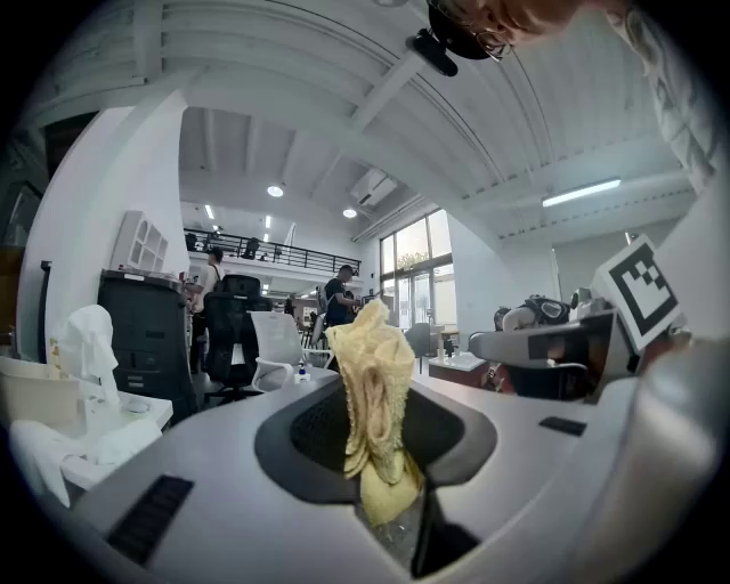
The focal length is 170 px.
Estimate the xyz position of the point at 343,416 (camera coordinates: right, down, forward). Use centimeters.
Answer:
(-1.3, 6.8, 8.1)

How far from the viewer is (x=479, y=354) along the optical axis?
5.19 inches

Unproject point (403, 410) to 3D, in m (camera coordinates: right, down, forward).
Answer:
(0.018, 0.061, 0.078)

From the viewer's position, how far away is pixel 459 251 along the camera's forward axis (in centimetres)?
409.2

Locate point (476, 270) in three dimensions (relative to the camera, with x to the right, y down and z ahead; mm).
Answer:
(2606, -496, 3750)

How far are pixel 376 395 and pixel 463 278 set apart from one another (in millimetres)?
4559

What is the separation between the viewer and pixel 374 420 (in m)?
0.076

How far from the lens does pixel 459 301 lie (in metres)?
3.963

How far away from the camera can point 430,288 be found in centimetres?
462.8

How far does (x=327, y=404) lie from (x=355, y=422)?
2.3 cm

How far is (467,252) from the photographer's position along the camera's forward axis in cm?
394.2

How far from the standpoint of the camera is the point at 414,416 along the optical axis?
0.073 metres

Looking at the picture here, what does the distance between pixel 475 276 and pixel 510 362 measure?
14.529 ft

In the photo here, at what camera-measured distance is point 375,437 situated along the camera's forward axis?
0.240ft

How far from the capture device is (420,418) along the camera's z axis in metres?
0.070

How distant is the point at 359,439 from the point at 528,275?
13.958ft
